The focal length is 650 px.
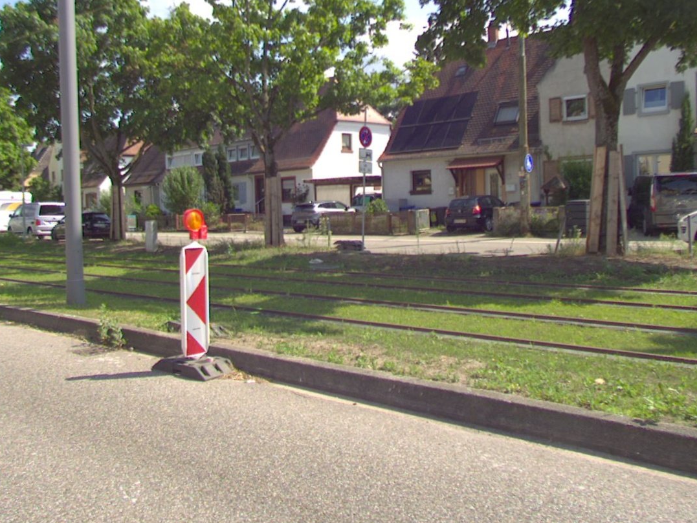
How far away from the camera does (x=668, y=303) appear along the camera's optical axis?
376 inches

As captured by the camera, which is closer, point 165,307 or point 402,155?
point 165,307

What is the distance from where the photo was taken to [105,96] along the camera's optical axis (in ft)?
101

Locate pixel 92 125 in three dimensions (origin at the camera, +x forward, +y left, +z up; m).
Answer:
(25.76, 10.57, 5.42)

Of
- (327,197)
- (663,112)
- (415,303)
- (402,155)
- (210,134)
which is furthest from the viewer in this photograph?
(327,197)

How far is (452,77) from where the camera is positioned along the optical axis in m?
34.8

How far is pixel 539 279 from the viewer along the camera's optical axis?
493 inches

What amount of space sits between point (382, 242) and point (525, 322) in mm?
17139

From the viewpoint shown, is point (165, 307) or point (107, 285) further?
point (107, 285)

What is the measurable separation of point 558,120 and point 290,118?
39.6ft

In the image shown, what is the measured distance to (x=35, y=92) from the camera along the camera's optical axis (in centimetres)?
2431

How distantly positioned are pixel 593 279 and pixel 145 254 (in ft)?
50.5

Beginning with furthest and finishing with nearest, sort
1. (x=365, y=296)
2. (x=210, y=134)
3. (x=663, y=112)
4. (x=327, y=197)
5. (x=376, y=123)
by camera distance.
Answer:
(x=376, y=123), (x=327, y=197), (x=210, y=134), (x=663, y=112), (x=365, y=296)

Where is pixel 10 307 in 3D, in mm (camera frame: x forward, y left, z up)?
(9826, 5250, -700)

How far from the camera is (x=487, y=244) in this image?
22.2m

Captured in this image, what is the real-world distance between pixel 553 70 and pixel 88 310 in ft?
78.9

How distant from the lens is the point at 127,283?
553 inches

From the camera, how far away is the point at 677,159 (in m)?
25.0

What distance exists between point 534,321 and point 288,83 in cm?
1230

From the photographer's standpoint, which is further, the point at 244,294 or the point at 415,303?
the point at 244,294

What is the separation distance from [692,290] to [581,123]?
18.4m

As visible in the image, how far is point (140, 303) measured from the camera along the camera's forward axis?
1118 cm

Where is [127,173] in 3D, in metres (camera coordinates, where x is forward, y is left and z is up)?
(27.29, 9.57, 3.69)
